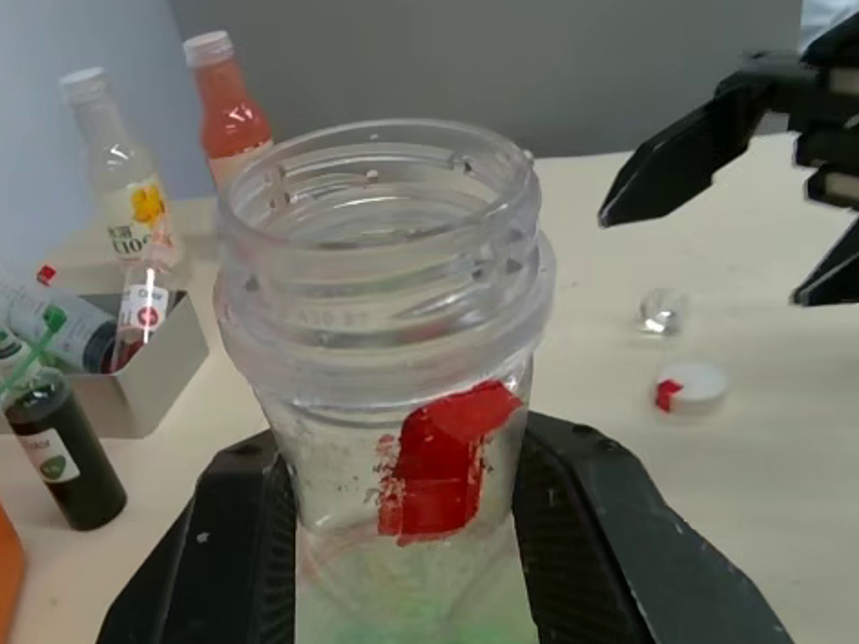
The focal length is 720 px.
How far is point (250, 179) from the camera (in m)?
0.084
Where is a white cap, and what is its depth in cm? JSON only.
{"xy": [210, 48], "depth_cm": 58.5}
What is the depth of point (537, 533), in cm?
8.3
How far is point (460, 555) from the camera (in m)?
0.089
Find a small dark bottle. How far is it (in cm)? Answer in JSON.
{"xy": [39, 407], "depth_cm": 38.3}
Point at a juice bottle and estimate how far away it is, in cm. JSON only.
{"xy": [234, 128], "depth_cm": 61.1}
